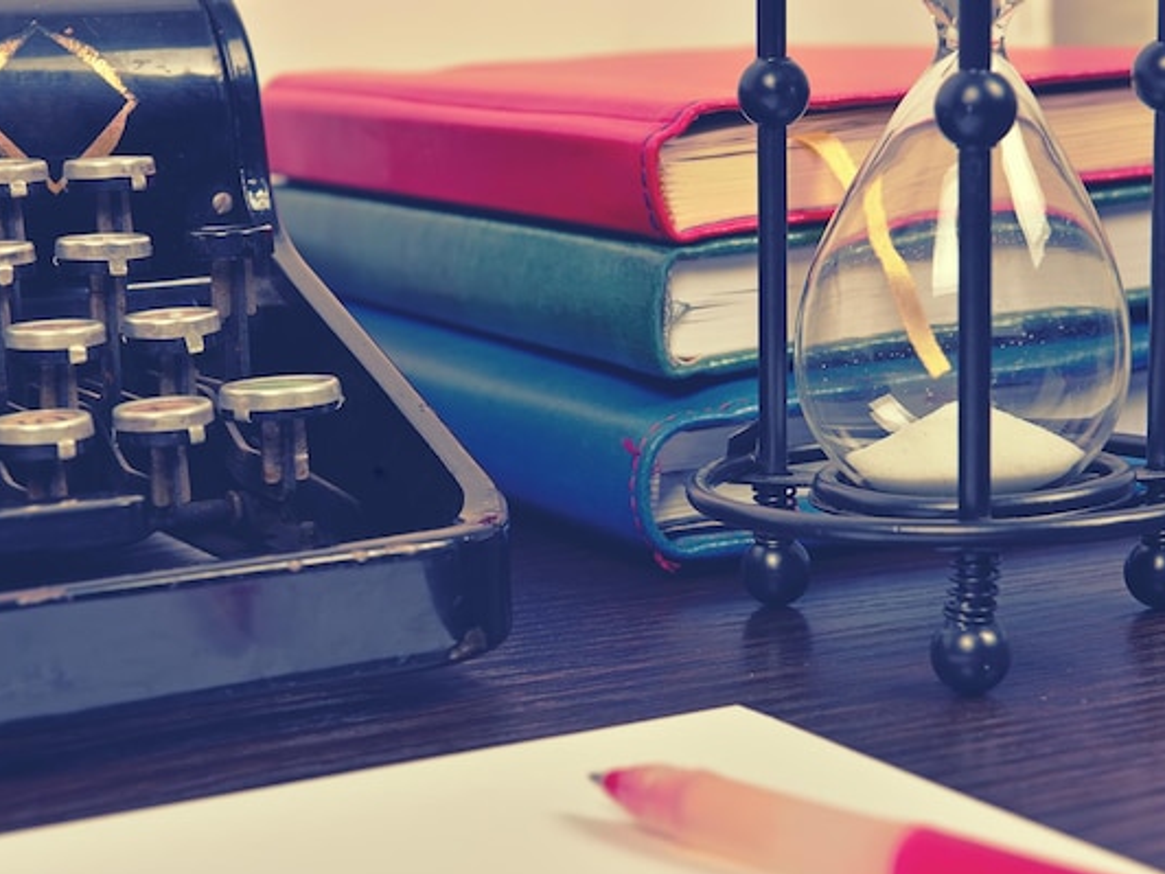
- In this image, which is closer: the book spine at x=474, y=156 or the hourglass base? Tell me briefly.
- The hourglass base is the nearer one.
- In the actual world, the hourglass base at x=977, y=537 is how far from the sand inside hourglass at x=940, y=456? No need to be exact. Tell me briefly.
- The distance is about 27 mm.
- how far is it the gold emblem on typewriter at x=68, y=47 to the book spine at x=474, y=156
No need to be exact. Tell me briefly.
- It comes to 100 mm.
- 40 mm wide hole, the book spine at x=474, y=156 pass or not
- yes
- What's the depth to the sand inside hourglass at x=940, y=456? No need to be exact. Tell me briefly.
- 540 mm or so.
